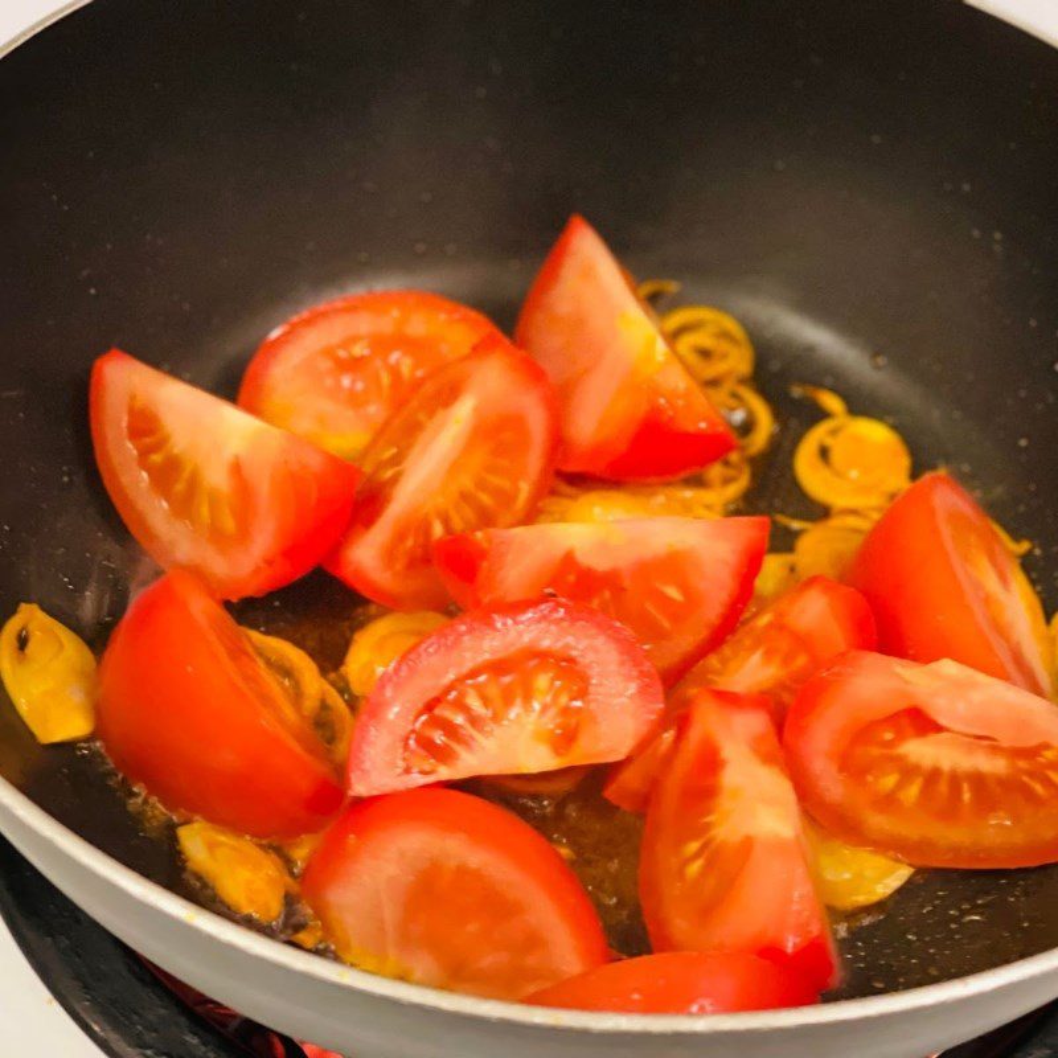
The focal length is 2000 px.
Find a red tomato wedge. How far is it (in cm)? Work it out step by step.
Position in the image: (622, 574)
Endpoints: (434, 558), (751, 585)
Span in pixels = sqrt((751 - 434)**2 + (585 - 558)**2) = 318 px
Physical span ~ 6.2 cm
Depth = focal length * physical span / span in pixels = 2000 * 6.2 / 318 = 39.0 cm
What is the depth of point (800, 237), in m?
0.471
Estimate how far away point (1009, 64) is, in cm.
42.5
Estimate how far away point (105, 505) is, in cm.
40.9
